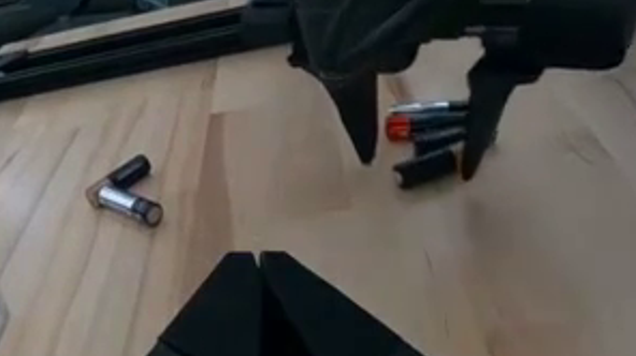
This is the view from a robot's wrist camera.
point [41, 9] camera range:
318.4cm
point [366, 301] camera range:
33.8cm
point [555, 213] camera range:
37.4cm
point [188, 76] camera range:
60.8cm
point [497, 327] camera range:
31.4cm
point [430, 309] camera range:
32.7cm
